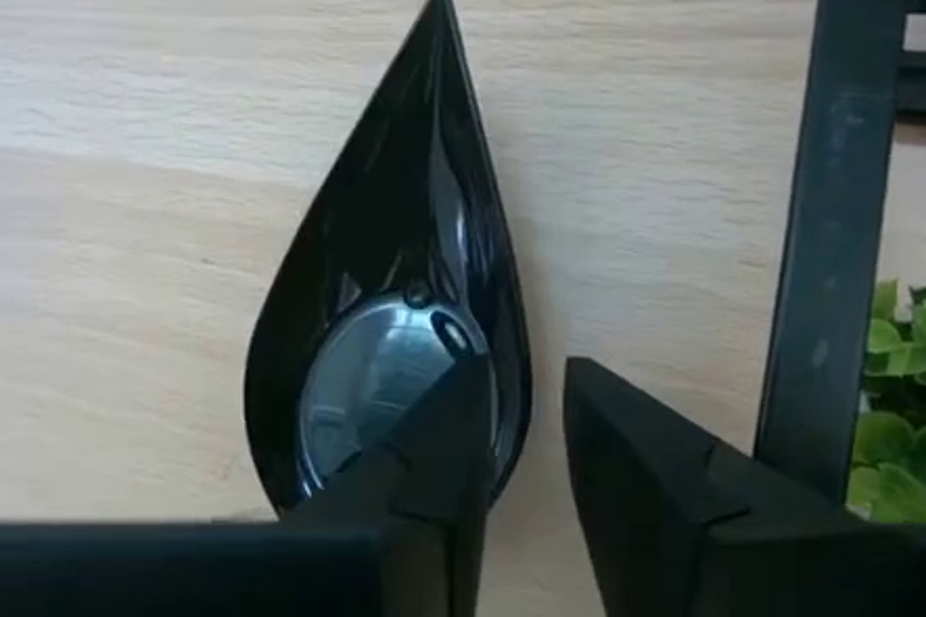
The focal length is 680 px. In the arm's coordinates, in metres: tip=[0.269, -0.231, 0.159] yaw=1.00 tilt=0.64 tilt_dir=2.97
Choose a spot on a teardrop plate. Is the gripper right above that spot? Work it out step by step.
Teardrop plate: pixel (400, 285)
Where the gripper would land: (528, 379)
Error right in the picture ≈ -0.020 m
Error up in the picture ≈ 0.014 m
Picture right, in the arm's axes = (cos(yaw), sin(yaw)) = (cos(1.00), sin(1.00)) = (0.540, 0.841)
Picture up, in the arm's axes = (-sin(yaw), cos(yaw)) = (-0.841, 0.540)
Move = error right × picture right + error up × picture up = -0.020 × (0.540, 0.841) + 0.014 × (-0.841, 0.540) = (-0.023, -0.009) m
Goal = tip + move = (0.269, -0.231) + (-0.023, -0.009) = (0.246, -0.240) m
Length of the move = √((-0.023)² + (-0.009)²) = 0.025 m
Lined up (within 0.02 m)? 0.025 ≥ 0.02, so no
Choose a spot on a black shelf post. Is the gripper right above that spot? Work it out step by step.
Black shelf post: pixel (839, 180)
Where the gripper would land: (528, 379)
Error right in the picture ≈ 0.045 m
Error up in the picture ≈ 0.024 m
Picture right, in the arm's axes = (cos(yaw), sin(yaw)) = (cos(1.00), sin(1.00)) = (0.540, 0.841)
Picture up, in the arm's axes = (-sin(yaw), cos(yaw)) = (-0.841, 0.540)
Move = error right × picture right + error up × picture up = 0.045 × (0.540, 0.841) + 0.024 × (-0.841, 0.540) = (0.004, 0.051) m
Goal = tip + move = (0.269, -0.231) + (0.004, 0.051) = (0.273, -0.180) m
Length of the move = √(0.004² + 0.051²) = 0.051 m
Lined up (within 0.02 m)? 0.051 ≥ 0.02, so no
